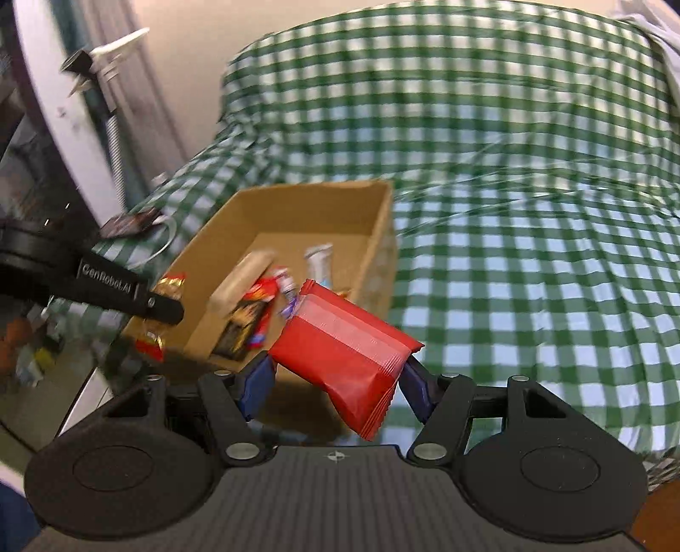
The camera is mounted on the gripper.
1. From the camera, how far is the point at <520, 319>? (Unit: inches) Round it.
roughly 15 inches
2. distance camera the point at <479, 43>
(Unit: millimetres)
roughly 501 millimetres
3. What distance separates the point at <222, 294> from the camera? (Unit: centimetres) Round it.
roughly 46 centimetres
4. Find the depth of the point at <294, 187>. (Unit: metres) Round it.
roughly 0.52 metres
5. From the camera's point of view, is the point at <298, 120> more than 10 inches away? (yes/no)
yes
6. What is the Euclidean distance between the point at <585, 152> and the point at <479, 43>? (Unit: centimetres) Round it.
roughly 35 centimetres
